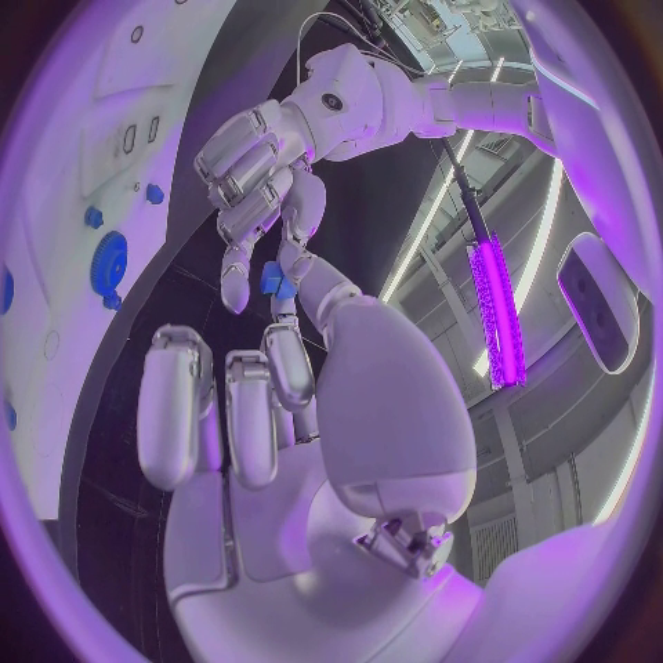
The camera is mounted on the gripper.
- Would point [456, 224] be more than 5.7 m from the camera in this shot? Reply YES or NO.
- NO
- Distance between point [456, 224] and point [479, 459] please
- ~2.79 m
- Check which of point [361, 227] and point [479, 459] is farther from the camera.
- Point [479, 459]
